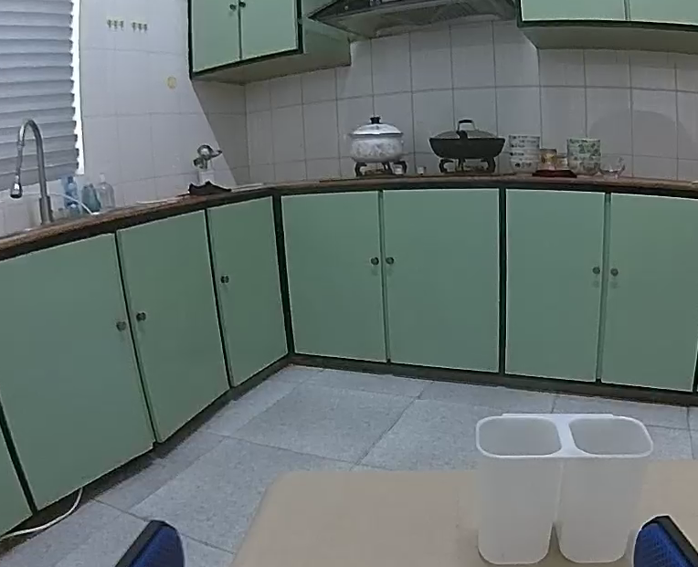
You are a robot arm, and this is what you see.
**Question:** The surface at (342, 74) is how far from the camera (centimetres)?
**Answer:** 259.9 centimetres

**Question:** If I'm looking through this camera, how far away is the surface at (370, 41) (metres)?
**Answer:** 2.494 metres

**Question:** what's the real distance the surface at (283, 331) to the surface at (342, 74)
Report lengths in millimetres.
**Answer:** 1263 millimetres

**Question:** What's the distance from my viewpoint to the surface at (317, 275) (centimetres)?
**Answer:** 228.7 centimetres

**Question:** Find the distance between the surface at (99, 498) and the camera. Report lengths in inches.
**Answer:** 57.1 inches

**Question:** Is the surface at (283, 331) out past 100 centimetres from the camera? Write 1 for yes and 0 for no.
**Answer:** 1

